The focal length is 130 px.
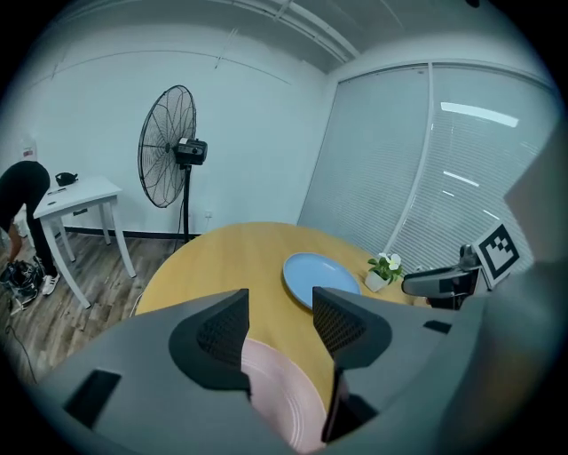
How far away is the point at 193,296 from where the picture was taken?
24.1cm

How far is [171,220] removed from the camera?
4.251 feet

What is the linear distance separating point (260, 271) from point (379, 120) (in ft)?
4.752

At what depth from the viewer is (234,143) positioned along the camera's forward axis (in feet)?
4.031

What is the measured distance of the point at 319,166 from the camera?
1.490 m

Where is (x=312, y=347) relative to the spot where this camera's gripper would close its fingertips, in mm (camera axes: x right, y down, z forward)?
(52, 192, 100)

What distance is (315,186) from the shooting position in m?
1.532

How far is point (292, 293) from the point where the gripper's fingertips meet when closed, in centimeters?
25.8

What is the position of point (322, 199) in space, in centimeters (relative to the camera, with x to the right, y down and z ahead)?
(43.7, -28.6, 142.5)

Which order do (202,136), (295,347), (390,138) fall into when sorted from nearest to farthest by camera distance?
1. (295,347)
2. (390,138)
3. (202,136)

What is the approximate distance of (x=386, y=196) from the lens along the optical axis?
2.780 feet

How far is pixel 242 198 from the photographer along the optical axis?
1.500 m

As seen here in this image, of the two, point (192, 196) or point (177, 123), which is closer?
point (177, 123)

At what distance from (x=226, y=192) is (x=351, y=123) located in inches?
59.63

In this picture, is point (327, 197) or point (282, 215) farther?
point (282, 215)

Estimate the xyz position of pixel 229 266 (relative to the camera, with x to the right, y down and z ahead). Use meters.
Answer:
(-0.154, 0.117, 0.362)

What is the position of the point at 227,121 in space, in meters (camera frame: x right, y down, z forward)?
(-0.563, -1.065, 1.109)

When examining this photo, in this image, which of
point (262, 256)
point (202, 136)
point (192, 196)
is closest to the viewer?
point (262, 256)

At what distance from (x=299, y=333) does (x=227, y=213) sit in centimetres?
151.1

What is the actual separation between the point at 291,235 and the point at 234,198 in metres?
1.071

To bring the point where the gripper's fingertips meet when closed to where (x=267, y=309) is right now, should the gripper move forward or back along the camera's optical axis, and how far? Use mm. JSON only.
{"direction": "forward", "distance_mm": 162}

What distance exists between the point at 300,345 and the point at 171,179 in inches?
41.07

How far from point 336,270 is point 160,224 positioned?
1824 millimetres

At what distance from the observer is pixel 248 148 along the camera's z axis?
1288 millimetres

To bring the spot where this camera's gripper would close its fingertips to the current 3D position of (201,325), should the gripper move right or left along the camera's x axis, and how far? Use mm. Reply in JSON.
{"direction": "left", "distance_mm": 43}

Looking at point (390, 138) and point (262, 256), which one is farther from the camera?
point (390, 138)

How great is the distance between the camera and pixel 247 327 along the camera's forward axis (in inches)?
3.41
